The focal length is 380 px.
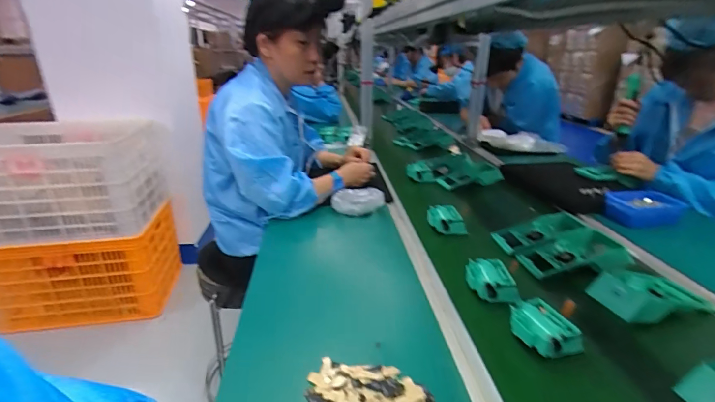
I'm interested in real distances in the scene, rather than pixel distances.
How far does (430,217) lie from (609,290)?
0.39 meters

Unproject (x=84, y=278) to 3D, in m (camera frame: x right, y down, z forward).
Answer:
(-1.115, 0.316, 1.545)

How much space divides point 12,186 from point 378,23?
1449 mm

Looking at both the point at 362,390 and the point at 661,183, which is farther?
the point at 661,183

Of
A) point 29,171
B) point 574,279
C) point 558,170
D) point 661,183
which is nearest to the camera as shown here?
point 574,279

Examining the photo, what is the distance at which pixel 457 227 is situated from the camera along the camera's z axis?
0.84 meters

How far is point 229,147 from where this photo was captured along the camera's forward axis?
0.87 meters

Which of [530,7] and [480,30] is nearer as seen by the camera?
[530,7]

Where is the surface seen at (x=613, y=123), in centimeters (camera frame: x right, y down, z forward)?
(76.3, -23.2, 112.6)

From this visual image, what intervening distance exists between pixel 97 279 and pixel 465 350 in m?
1.62

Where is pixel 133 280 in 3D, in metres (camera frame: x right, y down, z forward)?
(-0.944, 0.336, 1.591)

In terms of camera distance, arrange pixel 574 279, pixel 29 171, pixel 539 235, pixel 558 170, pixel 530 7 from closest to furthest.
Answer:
pixel 530 7, pixel 574 279, pixel 539 235, pixel 558 170, pixel 29 171

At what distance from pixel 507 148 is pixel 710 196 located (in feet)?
2.33

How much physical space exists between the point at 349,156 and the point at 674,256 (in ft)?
3.05

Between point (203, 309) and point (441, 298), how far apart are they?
4.569 feet

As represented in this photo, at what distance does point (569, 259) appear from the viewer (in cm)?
71.3

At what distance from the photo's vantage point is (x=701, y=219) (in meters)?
0.99

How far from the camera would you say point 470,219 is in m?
1.14

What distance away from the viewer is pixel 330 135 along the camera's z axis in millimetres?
1627

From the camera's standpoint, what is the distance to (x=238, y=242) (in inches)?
39.22

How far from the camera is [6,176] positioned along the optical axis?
137.4 centimetres

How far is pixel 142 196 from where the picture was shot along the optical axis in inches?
64.52

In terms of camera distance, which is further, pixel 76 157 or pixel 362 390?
pixel 76 157
